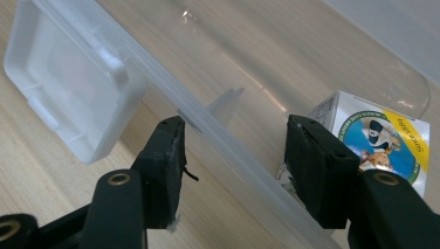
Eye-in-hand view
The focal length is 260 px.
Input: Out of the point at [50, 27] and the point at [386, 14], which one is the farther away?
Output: Looks like the point at [386, 14].
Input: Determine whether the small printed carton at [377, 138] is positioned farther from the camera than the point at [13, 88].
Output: No
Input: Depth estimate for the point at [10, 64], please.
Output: About 11.8cm.
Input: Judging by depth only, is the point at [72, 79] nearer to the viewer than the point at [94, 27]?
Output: No
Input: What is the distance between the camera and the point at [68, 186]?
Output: The camera is 15.9cm from the point at [68, 186].
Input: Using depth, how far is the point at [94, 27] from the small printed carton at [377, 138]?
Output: Somewhere around 12.1cm.
